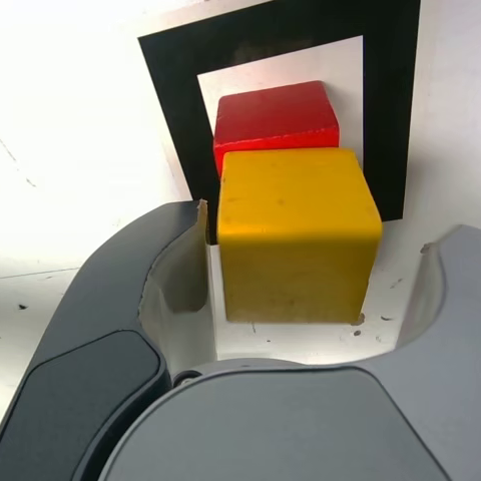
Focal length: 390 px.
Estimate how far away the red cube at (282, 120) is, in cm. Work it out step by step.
Actual span: about 4.1 cm
Edge pixels: (213, 137), (333, 108)
Span in the image = sqrt((333 - 213)^2 + (137 - 108)^2) = 123 px
Distance from the camera = focal length * actual span / span in the image = 390 * 4.1 / 123 = 13.0 cm
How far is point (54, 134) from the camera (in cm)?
17.5
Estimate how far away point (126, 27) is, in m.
0.143
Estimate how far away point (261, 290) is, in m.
0.110
